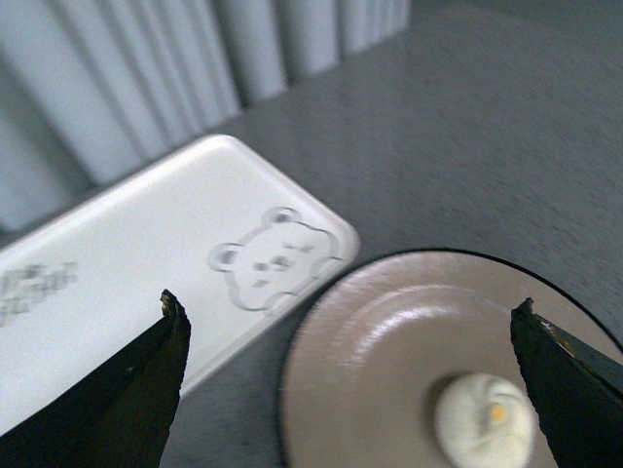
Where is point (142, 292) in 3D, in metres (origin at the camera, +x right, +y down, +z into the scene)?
(-0.159, 0.050, 0.365)

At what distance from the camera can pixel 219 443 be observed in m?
0.27

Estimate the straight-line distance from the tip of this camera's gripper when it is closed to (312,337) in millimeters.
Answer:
172

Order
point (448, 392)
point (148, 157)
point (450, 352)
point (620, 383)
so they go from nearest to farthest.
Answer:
point (620, 383) → point (448, 392) → point (450, 352) → point (148, 157)

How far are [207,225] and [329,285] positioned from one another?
0.504ft

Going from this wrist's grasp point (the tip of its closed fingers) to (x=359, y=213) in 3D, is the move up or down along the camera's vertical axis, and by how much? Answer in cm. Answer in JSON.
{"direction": "up", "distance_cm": 4.9}

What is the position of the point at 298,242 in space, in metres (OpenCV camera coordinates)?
(-0.012, 0.002, 0.381)

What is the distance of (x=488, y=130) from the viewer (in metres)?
0.45

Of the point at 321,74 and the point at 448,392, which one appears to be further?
the point at 321,74

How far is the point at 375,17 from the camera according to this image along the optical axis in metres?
0.60

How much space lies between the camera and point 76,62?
1.232 feet

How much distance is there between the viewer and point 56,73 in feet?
1.21

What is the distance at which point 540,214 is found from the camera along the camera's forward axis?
1.194 ft

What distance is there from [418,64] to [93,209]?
0.48 m

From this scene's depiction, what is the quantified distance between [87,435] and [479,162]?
436mm

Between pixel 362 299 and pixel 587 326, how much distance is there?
0.15 metres

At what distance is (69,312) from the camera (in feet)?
1.18

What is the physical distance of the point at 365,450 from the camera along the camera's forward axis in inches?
9.56

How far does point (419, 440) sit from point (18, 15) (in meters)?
0.46

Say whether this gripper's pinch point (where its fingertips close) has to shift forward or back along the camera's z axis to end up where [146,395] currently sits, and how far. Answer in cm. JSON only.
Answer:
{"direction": "back", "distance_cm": 2.4}

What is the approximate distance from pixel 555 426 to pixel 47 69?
457 millimetres

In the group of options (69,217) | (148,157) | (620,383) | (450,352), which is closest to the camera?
(620,383)

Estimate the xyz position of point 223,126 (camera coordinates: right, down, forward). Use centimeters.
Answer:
(-11.9, -15.4, 52.8)

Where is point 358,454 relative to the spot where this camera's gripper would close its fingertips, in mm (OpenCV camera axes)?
(21, 112, 138)

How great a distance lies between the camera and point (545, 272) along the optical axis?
324mm

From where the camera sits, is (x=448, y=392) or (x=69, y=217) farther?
(x=69, y=217)

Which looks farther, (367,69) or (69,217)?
(367,69)
